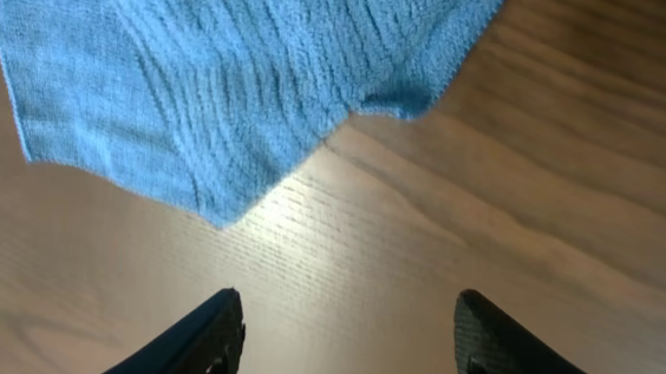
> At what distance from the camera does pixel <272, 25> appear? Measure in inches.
Somewhere near 5.8in.
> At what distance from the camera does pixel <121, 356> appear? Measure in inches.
Somewhere near 11.1in.
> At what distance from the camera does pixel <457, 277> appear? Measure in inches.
Somewhere near 7.1in.
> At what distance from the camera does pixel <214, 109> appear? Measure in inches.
Somewhere near 6.4in.
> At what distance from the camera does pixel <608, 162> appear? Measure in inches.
Somewhere near 5.6in.
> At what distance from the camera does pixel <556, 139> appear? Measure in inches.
Somewhere near 5.7in.
